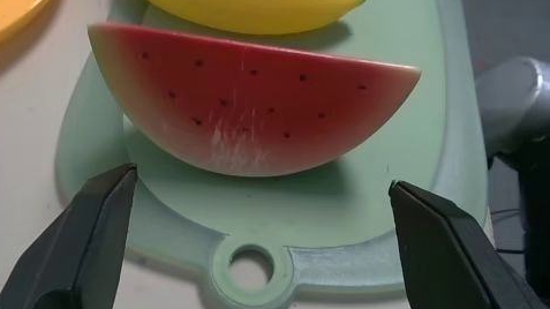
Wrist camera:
* **the watermelon at [234, 107] longest visible dimension:** 10.5 centimetres
* **the watermelon at [234, 107] z distance from camera:** 17.5 centimetres
